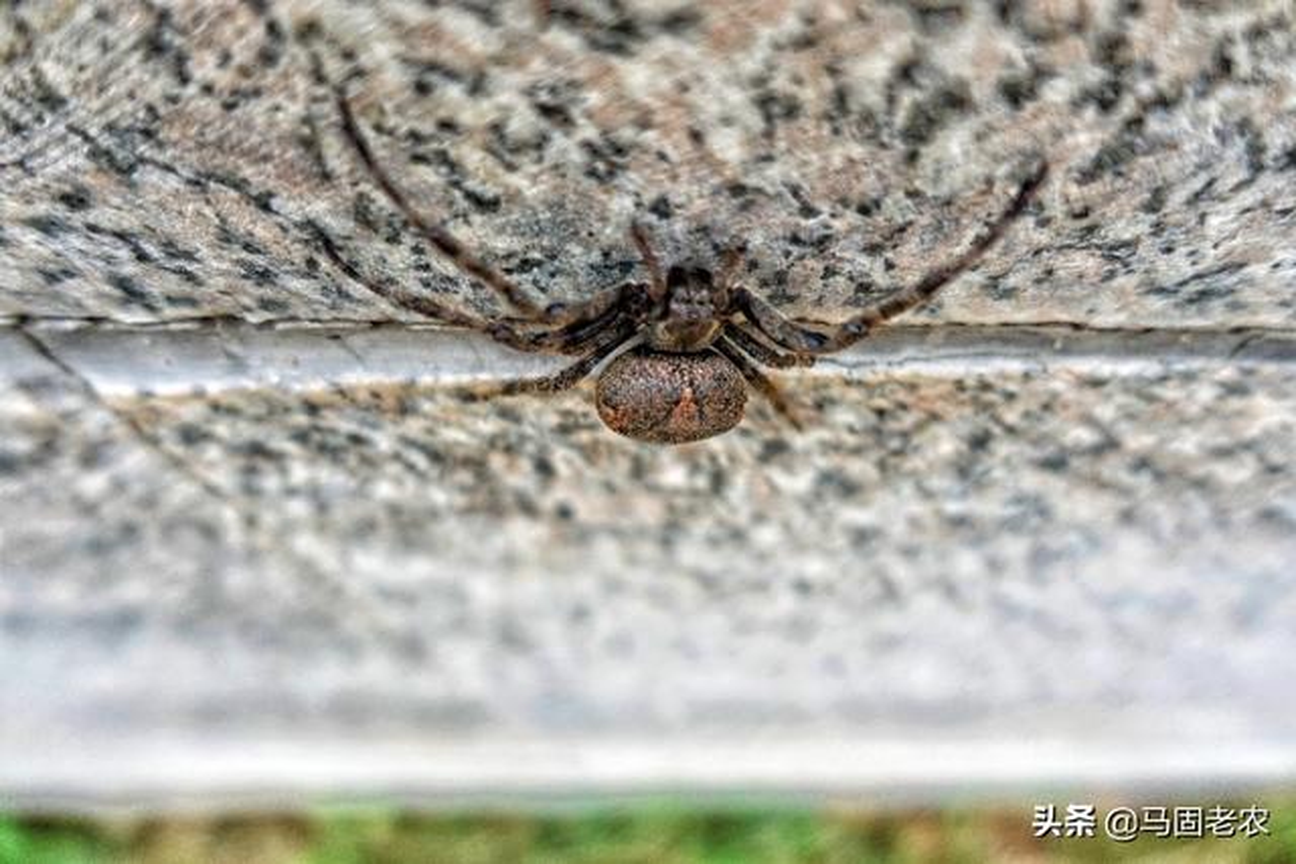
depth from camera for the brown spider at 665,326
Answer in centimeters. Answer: 11.1 cm
